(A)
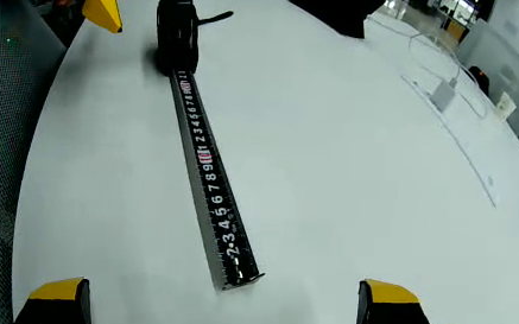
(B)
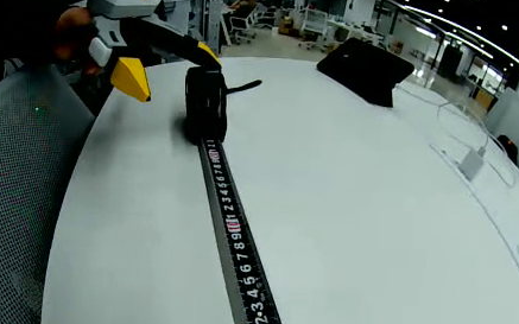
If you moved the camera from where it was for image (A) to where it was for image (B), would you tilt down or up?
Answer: Up.
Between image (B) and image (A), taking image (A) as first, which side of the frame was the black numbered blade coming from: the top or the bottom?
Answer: The top.
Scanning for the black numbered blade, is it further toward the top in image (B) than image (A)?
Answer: No.
